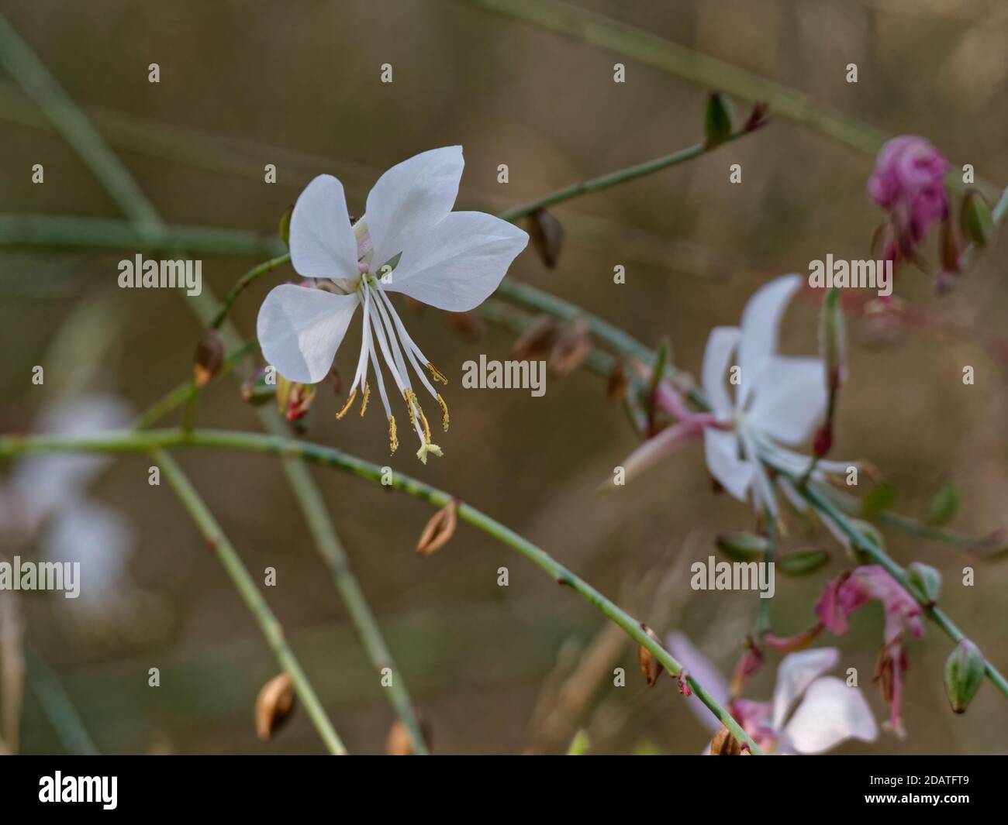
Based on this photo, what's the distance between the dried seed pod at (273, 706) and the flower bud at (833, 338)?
Straight line: 73 millimetres.

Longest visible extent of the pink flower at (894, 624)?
About 18 millimetres.

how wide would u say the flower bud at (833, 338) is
About 3 millimetres.

